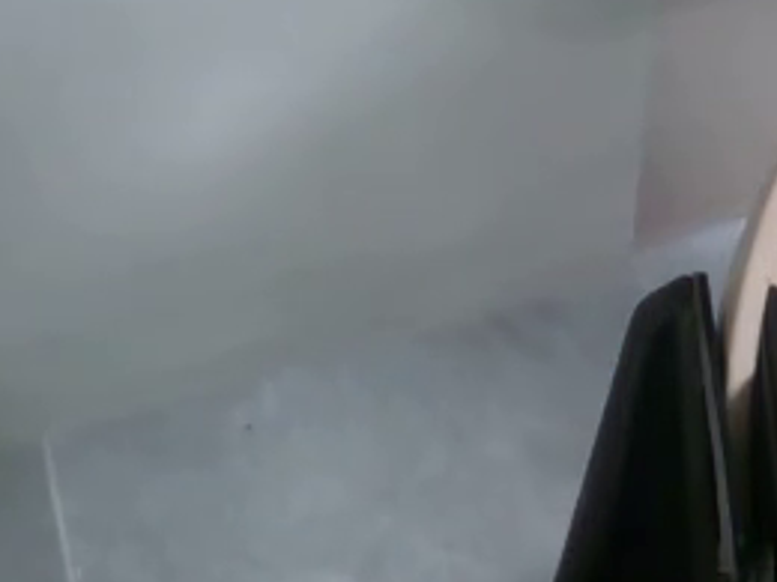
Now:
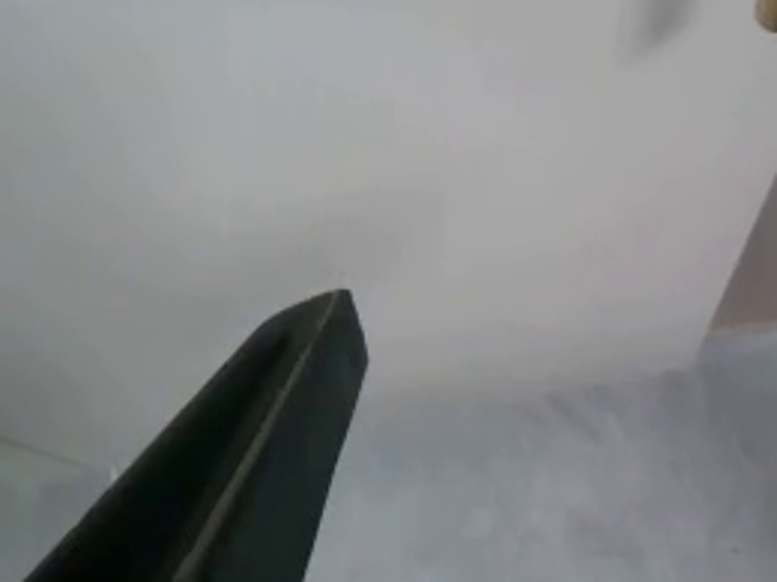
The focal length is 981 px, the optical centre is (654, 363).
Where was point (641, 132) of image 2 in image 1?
out of view
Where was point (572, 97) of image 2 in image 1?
out of view
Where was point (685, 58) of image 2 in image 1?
out of view
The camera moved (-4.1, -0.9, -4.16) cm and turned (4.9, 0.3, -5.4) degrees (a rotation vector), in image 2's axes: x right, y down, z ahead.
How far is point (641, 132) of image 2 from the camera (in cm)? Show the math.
In image 1: out of view, so can't triangulate
Estimated depth ≈ 33.5 cm
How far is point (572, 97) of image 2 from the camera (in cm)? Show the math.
In image 1: out of view, so can't triangulate
Estimated depth ≈ 30.0 cm
